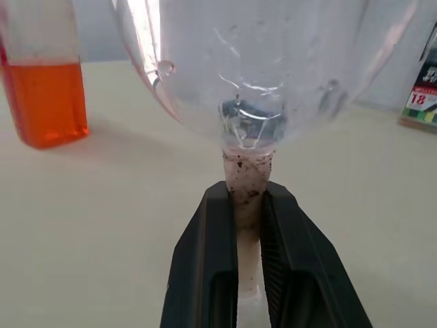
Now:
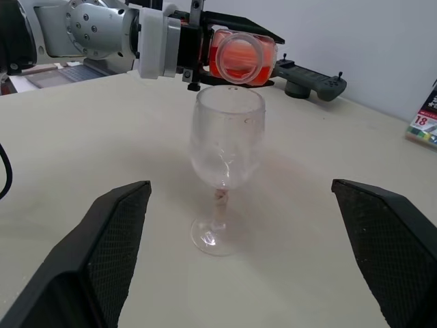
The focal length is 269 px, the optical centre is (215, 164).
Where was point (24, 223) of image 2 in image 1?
out of view
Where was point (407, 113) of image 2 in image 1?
[387, 99]
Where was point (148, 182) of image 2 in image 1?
on the gripper
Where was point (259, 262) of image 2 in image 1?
out of view
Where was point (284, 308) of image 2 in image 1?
out of view
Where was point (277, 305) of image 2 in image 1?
out of view
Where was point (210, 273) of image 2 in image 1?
out of view
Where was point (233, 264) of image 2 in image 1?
out of view
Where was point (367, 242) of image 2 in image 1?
on the gripper
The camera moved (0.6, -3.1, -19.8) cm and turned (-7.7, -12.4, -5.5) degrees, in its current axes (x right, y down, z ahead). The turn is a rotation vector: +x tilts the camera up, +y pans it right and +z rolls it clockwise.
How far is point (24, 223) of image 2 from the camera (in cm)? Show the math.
Same point in image 1: out of view, so can't triangulate
Depth ≈ 31.0 cm
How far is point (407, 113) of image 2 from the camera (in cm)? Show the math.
Same point in image 1: (387, 99)
Lens distortion: small
With the camera's turn undone = (387, 99) rotated by (7.7, 12.4, 5.5) degrees = (504, 66)
Disparity in x = 504 − 407 = 97 px
Pixels from centre = 504 − 215 = 289 px
Depth = (focal length × move right − pixels from centre × move ahead) / disparity = (269 × 0.6 − 289 × (-19.8)) / 97 = (161.4 − (-5722.2)) / 97 = 5883.6 / 97 = 60.7 cm
